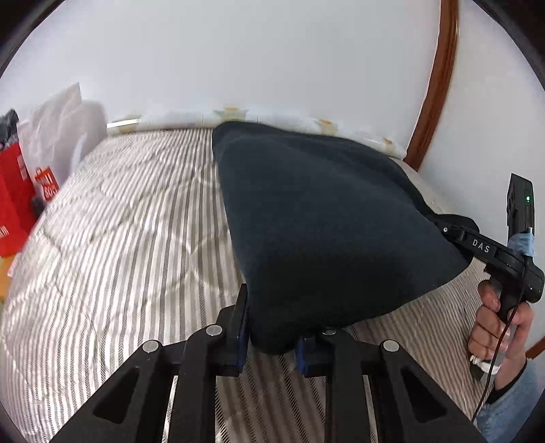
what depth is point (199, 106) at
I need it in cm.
approx. 41.8 centimeters
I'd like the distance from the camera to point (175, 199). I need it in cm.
approx. 23.2 centimeters
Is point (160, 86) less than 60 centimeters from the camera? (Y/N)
Y
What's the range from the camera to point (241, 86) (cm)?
approx. 41.2 centimeters
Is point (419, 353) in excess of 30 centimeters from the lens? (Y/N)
N
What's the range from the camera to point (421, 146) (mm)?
approx. 600 millimeters
